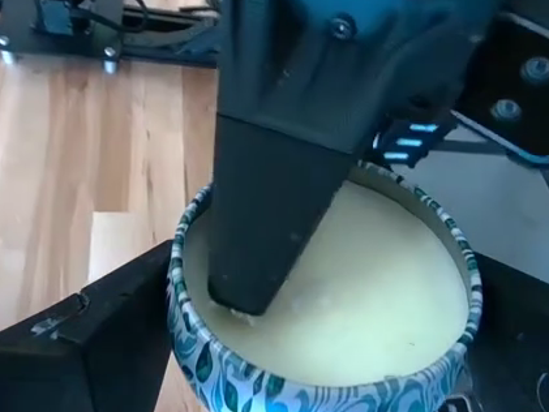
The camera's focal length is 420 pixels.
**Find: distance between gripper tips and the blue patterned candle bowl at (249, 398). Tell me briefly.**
My estimate: 4.0 cm.

